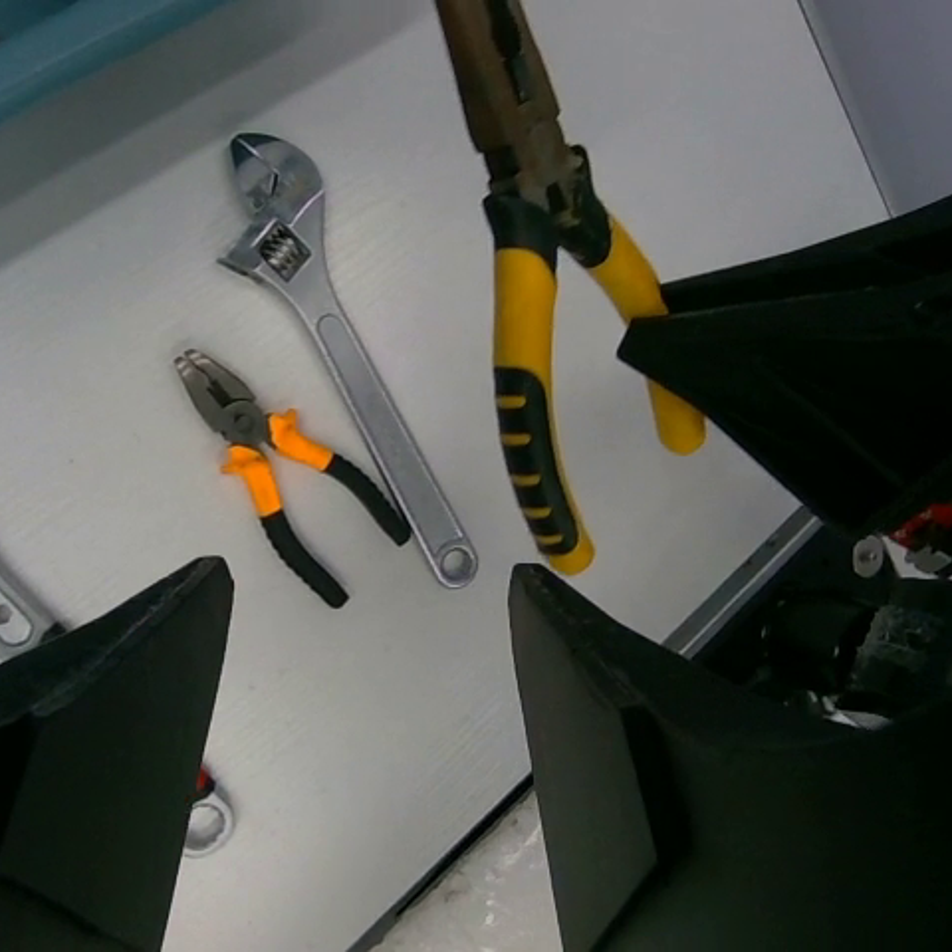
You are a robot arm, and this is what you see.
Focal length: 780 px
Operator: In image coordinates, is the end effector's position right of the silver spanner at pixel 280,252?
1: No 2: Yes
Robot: 2
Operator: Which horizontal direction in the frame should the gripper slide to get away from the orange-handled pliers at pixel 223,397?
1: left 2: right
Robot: 2
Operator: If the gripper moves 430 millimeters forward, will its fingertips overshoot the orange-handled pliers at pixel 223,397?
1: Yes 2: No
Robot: 1
